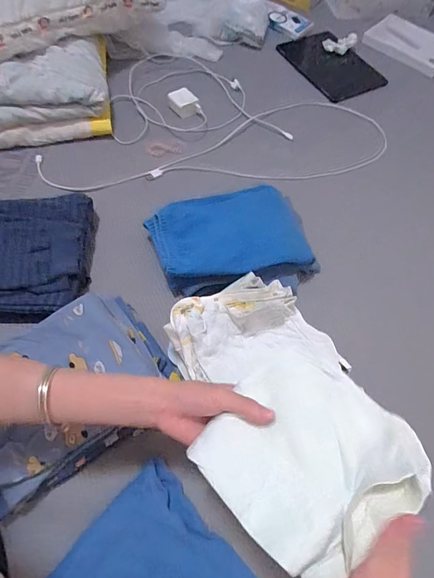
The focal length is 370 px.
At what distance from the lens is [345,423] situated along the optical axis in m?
0.35

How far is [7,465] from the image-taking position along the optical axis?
0.41m

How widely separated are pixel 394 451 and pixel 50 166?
29.61 inches

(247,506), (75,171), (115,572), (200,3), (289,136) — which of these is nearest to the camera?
(247,506)

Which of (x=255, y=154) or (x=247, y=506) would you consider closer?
(x=247, y=506)

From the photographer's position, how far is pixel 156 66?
0.89m

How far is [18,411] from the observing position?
1.108 feet

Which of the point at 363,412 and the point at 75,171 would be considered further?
the point at 75,171

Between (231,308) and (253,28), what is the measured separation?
81.2 cm

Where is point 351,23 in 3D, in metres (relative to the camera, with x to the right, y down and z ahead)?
(0.364, -0.719, 1.017)

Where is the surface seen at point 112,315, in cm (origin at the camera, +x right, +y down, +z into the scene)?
(-14.6, 3.7, 51.9)

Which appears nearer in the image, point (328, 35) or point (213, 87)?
point (213, 87)

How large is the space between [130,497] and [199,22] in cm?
115.5

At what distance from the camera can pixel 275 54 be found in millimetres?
1016

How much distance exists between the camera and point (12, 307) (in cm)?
54.7

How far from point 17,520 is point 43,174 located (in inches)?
23.46

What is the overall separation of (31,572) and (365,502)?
375 millimetres

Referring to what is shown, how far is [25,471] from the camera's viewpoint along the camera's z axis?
41.8 centimetres

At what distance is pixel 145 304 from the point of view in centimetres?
71.5

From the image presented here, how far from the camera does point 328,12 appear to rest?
1038mm

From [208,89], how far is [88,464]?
2.668ft

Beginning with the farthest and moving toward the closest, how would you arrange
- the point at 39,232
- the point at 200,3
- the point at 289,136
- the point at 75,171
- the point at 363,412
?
the point at 200,3 → the point at 289,136 → the point at 75,171 → the point at 39,232 → the point at 363,412

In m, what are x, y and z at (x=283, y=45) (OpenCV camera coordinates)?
(0.180, -0.651, 1.008)
